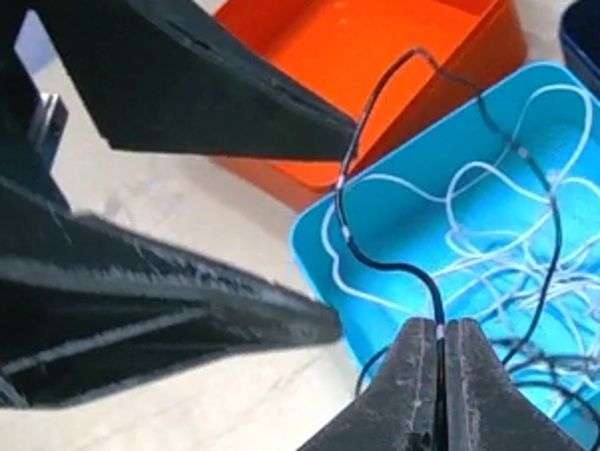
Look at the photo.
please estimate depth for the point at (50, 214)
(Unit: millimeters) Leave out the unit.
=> 183
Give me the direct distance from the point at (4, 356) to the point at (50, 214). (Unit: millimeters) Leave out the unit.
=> 44
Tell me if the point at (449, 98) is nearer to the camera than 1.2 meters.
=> Yes
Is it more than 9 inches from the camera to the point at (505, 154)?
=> Yes
